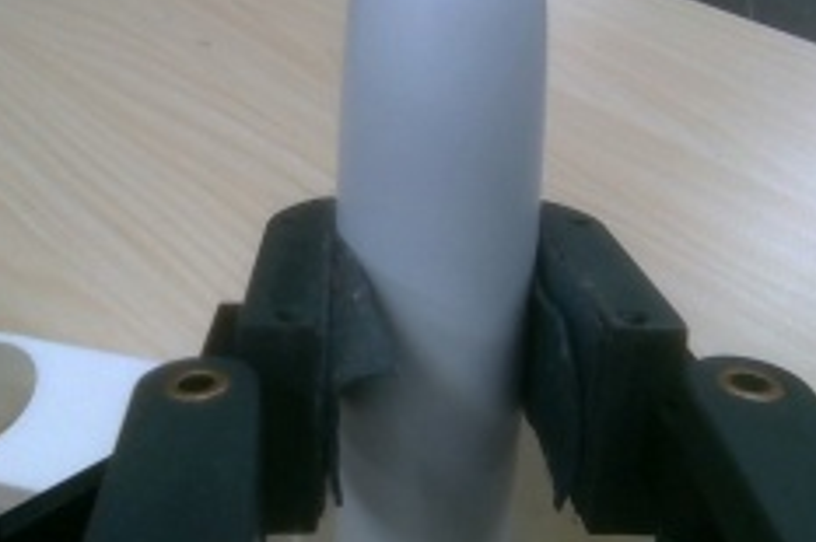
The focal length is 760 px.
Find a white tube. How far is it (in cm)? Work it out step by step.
Pixel: (443, 85)
Edge pixels: (342, 232), (535, 240)
Span in pixels = sqrt((535 - 342)^2 + (240 - 232)^2) = 193 px
Actual span ≈ 2.3 cm
Distance = focal length * actual span / span in pixels = 760 * 2.3 / 193 = 9.1 cm
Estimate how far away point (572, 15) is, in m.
0.384
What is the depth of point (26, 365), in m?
0.113
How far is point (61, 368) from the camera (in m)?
0.110
